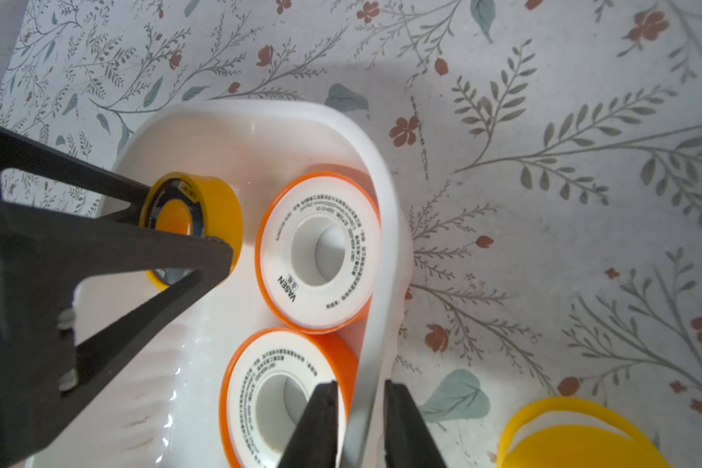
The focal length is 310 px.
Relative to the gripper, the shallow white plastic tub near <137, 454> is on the left.
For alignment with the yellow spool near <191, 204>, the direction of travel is left.
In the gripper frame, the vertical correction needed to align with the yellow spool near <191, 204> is 1.4 inches up.
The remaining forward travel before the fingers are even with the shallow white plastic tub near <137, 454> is 1.9 inches.
